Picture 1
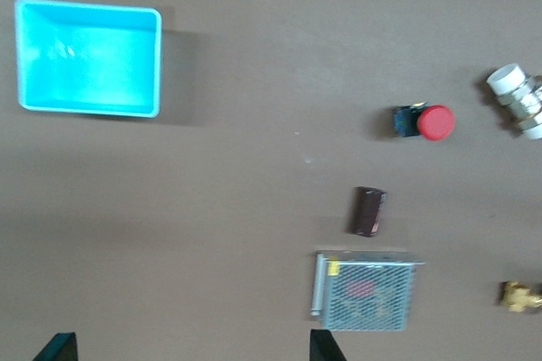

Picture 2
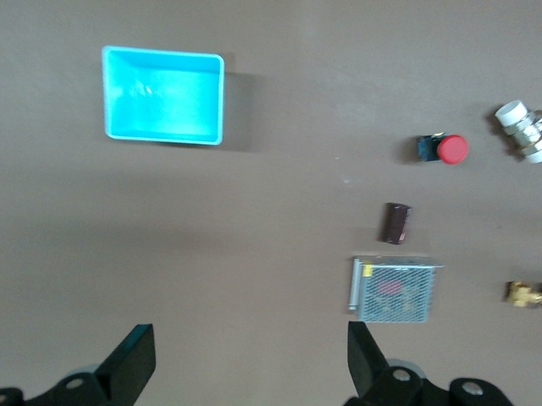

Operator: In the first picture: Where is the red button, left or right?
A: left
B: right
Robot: B
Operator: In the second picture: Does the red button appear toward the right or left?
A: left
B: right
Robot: B
